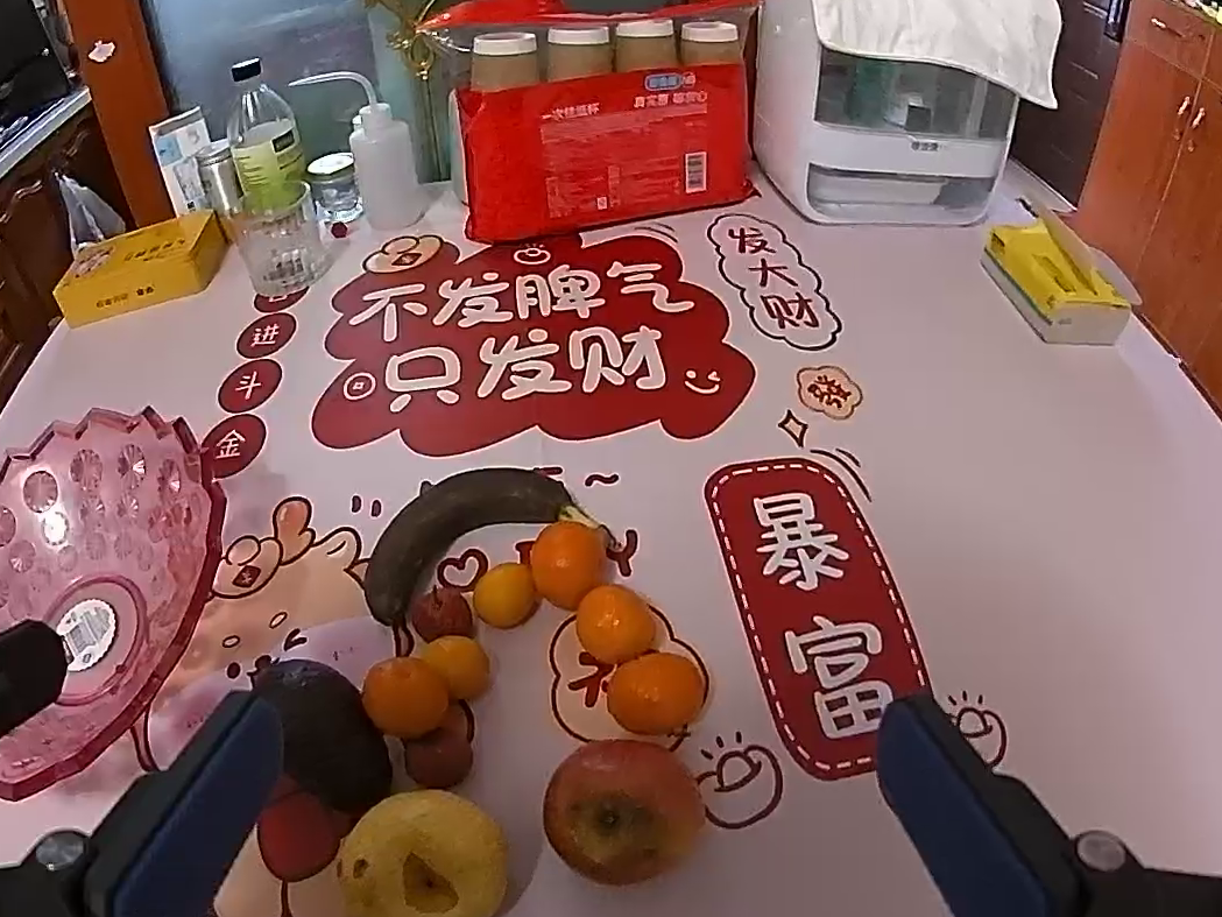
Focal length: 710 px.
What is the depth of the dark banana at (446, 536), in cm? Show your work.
Physical span ~ 12.4 cm
Opposite edges: (364, 580), (555, 480)
Span in the image = sqrt((555 - 364)**2 + (580 - 480)**2) = 216 px
Depth = focal length * physical span / span in the image = 710 * 12.4 / 216 = 40.8 cm
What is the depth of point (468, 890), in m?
0.248
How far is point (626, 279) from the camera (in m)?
0.596
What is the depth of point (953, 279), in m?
0.597
